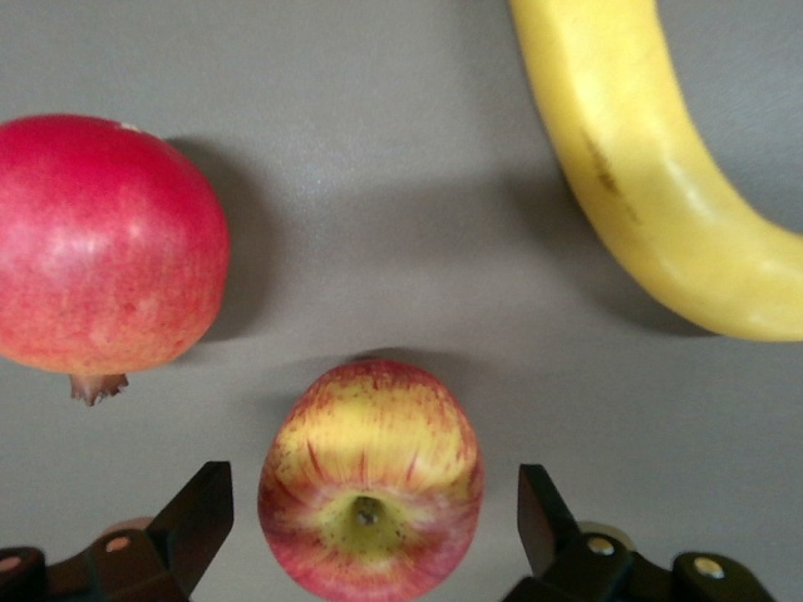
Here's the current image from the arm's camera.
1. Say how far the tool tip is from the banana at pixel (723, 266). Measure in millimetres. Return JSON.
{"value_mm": 132}
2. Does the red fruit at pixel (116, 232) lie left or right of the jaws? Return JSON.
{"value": "left"}
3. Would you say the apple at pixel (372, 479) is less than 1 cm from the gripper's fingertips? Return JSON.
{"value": false}
